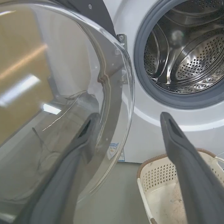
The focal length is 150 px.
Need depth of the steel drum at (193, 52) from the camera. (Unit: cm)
About 71.0 cm

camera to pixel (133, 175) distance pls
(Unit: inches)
About 26.4 in

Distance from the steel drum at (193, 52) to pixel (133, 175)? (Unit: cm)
About 66.2 cm

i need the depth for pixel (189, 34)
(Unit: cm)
About 67.3 cm

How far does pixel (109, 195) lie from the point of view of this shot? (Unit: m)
About 0.620 m

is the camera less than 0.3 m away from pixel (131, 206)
No

